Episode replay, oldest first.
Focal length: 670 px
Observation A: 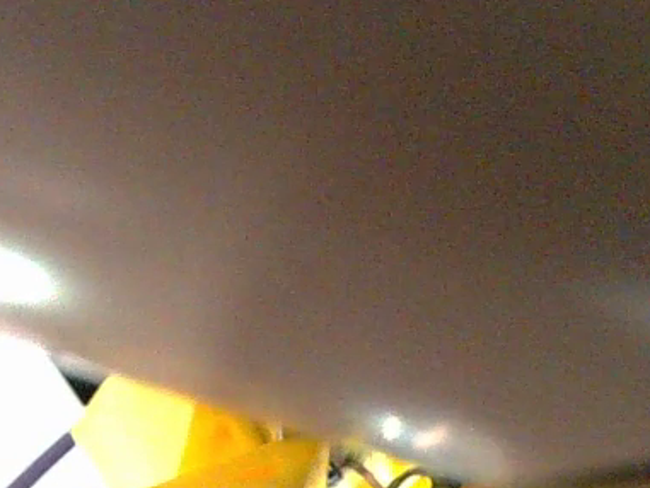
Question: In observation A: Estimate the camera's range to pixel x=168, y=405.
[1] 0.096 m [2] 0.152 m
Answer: 1

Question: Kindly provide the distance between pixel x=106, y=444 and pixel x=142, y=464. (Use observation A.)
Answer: 0.009 m

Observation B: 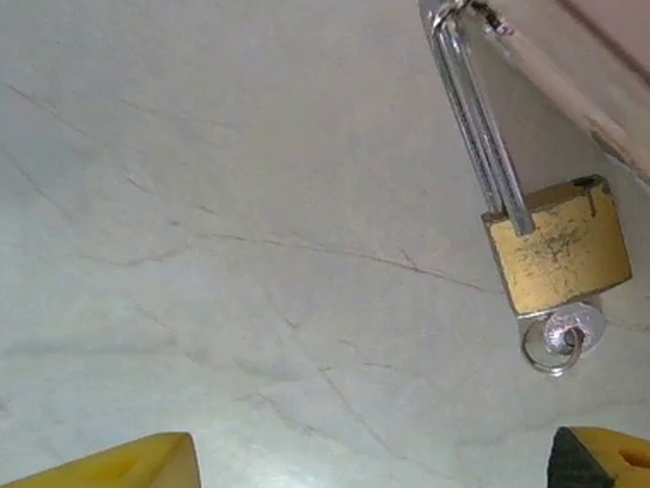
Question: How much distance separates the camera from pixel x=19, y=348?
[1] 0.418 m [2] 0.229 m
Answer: 2

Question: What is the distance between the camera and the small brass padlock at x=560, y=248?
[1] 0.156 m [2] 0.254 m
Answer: 1

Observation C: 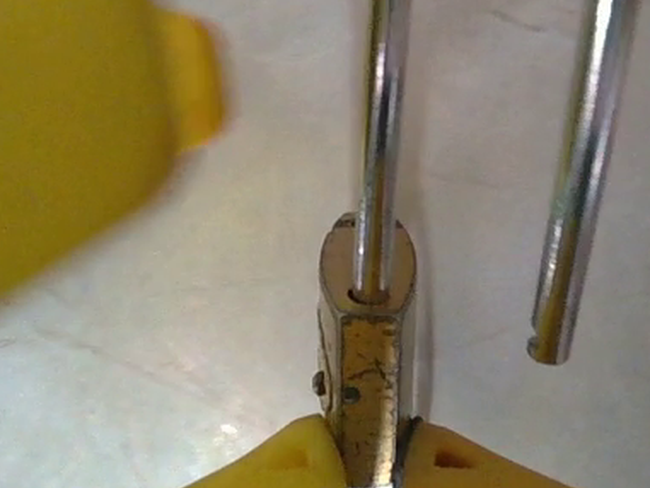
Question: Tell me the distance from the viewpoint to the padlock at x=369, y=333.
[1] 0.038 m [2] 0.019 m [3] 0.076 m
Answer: 3

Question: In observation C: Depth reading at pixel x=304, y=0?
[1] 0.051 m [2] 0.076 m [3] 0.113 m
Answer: 3

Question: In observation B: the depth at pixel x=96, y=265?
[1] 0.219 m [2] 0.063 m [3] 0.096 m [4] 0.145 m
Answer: 1

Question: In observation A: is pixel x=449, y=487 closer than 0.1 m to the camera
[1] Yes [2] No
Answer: 1

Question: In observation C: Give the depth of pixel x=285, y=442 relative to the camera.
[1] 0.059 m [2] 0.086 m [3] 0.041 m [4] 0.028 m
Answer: 2

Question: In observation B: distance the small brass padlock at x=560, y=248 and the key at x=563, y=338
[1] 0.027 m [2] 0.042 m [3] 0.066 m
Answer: 1

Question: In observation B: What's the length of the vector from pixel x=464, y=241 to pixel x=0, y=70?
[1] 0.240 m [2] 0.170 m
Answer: 2

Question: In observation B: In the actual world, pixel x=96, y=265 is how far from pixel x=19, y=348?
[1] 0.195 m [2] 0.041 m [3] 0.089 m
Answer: 2

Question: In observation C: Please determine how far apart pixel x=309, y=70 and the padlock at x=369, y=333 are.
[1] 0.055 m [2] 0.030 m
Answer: 1

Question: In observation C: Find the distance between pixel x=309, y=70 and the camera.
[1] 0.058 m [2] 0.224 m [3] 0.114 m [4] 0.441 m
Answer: 3

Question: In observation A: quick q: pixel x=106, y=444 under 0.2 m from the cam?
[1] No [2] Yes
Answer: 2

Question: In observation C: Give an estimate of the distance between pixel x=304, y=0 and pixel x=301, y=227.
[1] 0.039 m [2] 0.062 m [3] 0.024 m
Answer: 1

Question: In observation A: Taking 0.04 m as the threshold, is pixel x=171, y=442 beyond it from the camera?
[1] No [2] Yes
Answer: 2

